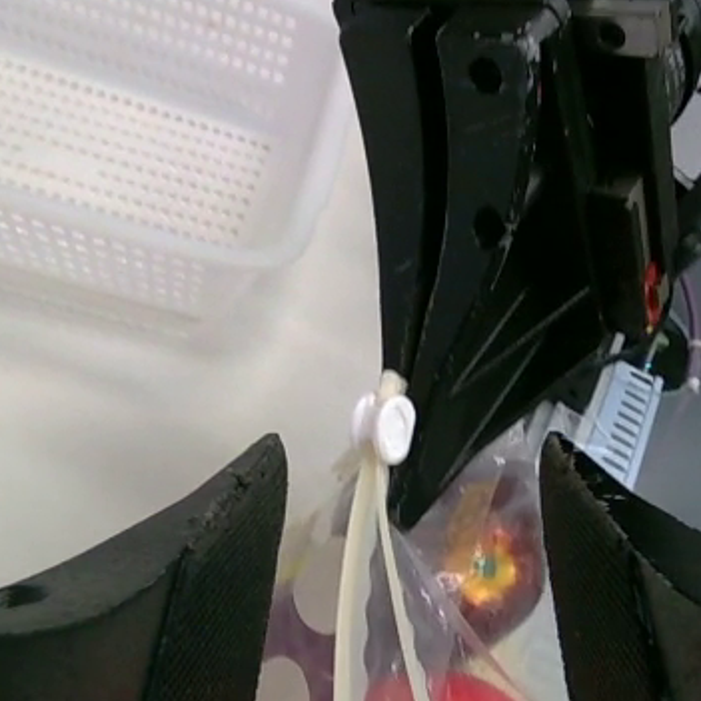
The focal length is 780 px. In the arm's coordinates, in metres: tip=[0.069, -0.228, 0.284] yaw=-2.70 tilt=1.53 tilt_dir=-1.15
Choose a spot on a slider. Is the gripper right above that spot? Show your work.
Slider: at (382, 424)
Spot straight below the gripper: (350, 552)
Offset right in the picture ≈ 0.003 m
Offset up in the picture ≈ 0.024 m
Picture right, in the arm's axes = (cos(yaw), sin(yaw)) = (cos(-2.70), sin(-2.70)) = (-0.904, -0.427)
Picture up, in the arm's axes = (-sin(yaw), cos(yaw)) = (0.427, -0.904)
Move = offset right · picture right + offset up · picture up = 0.003 · (-0.904, -0.427) + 0.024 · (0.427, -0.904) = (0.008, -0.023) m
Target = tip + move = (0.069, -0.228) + (0.008, -0.023) = (0.077, -0.251) m
Length of the move = √(0.008² + (-0.023)²) = 0.024 m
Lined up (within 0.02 m)? 0.024 ≥ 0.02, so no
